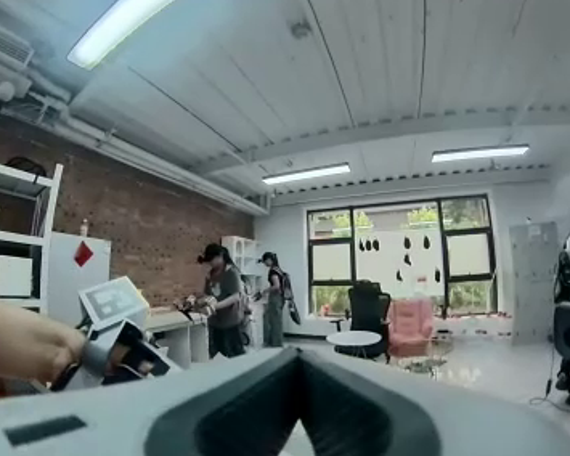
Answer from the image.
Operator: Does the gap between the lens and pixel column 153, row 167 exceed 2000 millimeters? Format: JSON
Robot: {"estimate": true}
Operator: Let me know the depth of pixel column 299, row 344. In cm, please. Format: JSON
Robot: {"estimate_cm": 417.0}
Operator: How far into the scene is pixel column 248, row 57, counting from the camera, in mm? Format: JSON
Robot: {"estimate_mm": 1734}
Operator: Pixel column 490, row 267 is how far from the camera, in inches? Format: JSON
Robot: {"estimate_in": 138.4}
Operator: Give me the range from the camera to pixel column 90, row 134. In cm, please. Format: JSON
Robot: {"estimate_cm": 196.3}
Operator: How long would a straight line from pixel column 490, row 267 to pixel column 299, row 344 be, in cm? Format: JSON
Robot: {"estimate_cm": 381.6}
